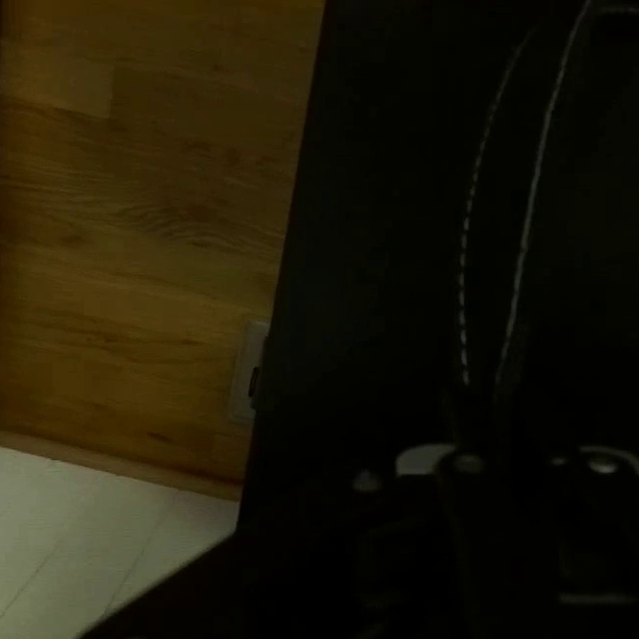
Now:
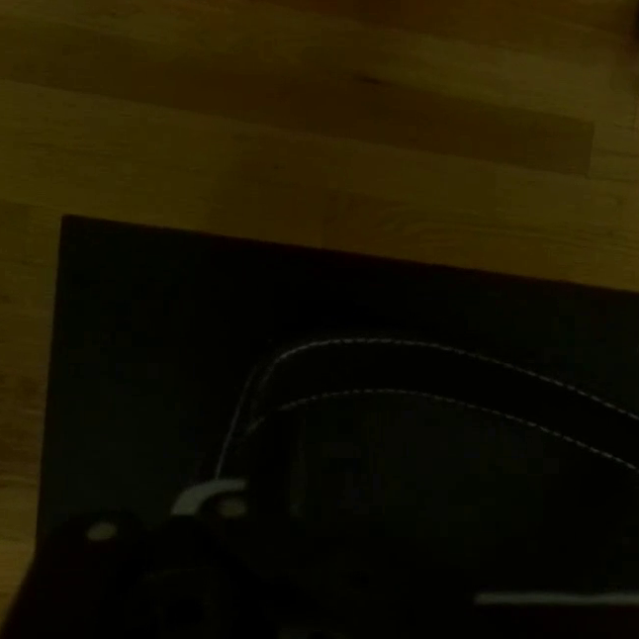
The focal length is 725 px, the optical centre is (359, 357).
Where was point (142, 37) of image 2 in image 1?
out of view
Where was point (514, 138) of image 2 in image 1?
out of view
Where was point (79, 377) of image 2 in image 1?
[344, 68]
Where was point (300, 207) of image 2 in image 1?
out of view
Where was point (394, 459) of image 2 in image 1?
[617, 178]
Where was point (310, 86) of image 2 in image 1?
out of view
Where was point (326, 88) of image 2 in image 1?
out of view
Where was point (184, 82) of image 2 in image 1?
out of view
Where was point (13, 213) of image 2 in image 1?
out of view
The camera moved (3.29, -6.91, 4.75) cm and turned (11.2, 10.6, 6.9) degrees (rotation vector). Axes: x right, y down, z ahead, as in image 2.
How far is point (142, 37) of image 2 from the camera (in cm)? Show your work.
Same point in image 1: out of view, so can't triangulate
Estimated depth ~ 71.5 cm
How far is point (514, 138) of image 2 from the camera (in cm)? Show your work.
Same point in image 1: out of view, so can't triangulate
Estimated depth ~ 76.5 cm
